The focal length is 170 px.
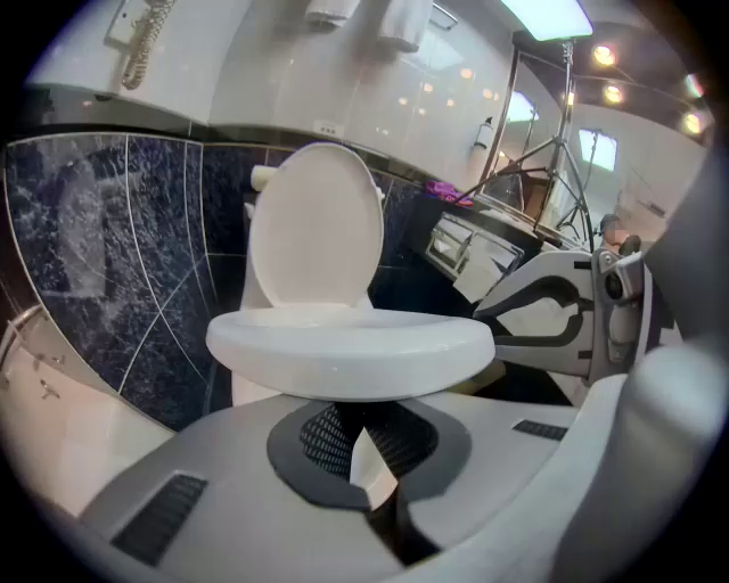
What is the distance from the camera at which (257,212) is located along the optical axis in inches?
13.72

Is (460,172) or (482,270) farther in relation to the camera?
(460,172)

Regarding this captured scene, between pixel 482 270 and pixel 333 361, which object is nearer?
pixel 333 361

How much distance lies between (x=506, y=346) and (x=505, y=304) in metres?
0.037

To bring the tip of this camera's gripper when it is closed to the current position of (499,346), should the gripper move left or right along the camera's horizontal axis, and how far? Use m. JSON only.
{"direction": "right", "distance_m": 0.113}

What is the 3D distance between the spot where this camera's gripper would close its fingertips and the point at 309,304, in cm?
41.2

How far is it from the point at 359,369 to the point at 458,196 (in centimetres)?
75.1

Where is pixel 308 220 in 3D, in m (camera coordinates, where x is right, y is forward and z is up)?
(-0.136, 0.410, 0.173)

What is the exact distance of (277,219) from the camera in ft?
1.241

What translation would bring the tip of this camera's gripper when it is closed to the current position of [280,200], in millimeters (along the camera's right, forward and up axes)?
(-201, 254, 263)

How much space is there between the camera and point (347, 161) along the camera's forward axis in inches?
14.93

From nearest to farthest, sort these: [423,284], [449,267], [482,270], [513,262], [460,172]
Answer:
[513,262], [482,270], [449,267], [460,172], [423,284]

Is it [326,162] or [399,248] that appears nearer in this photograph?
[326,162]

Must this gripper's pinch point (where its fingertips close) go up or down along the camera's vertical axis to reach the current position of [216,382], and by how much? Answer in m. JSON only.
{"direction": "down", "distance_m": 0.351}

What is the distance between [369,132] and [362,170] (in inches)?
10.02

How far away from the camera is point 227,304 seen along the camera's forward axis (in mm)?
702

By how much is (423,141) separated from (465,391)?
989 millimetres

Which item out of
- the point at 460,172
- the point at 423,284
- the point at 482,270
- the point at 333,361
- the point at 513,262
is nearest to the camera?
the point at 333,361

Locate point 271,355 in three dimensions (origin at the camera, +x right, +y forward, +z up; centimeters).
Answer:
(-4.2, 7.2, -3.1)

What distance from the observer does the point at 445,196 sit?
555 mm

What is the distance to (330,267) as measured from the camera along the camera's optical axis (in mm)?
478

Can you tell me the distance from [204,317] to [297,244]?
528 mm

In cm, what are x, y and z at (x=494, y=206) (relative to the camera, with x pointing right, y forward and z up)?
(68.7, 70.6, 42.2)

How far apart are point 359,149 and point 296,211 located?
13.93 inches

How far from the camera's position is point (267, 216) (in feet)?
1.195

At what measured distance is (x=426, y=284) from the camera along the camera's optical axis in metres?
1.011

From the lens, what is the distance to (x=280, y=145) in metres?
0.430
